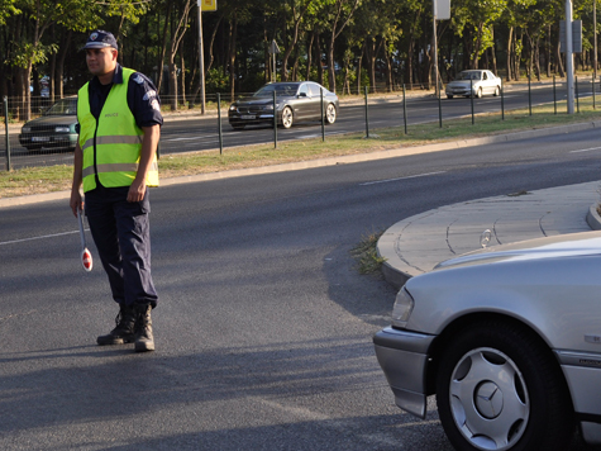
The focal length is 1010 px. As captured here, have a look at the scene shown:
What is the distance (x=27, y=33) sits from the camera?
56708mm

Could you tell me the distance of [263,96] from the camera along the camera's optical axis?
33179 mm

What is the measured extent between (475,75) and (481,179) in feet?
135

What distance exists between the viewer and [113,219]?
6606 mm

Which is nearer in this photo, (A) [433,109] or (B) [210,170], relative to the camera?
(B) [210,170]

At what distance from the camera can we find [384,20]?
63.4 meters

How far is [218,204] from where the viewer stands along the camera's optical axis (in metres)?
15.2

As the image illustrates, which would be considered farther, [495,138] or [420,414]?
[495,138]

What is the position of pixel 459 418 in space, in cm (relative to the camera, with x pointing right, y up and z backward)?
(69, -83, -438)

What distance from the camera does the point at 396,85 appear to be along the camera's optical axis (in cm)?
7685

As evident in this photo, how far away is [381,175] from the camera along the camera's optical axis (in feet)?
61.8

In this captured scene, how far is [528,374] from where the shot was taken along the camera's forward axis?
162 inches

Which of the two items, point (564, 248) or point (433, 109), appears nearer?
point (564, 248)

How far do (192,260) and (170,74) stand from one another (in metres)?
40.2

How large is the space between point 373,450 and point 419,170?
594 inches

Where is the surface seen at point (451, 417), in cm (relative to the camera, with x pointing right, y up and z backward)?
(65, -83, -440)

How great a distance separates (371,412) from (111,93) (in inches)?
105

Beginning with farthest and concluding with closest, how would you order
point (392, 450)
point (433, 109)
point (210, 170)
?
1. point (433, 109)
2. point (210, 170)
3. point (392, 450)

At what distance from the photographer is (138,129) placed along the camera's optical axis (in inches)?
253

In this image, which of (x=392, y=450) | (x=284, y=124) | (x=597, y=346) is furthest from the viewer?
(x=284, y=124)

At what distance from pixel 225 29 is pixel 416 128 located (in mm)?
37036

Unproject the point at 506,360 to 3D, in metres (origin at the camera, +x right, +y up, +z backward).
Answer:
(0.85, -0.56, -4.19)

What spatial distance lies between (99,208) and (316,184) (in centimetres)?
1126
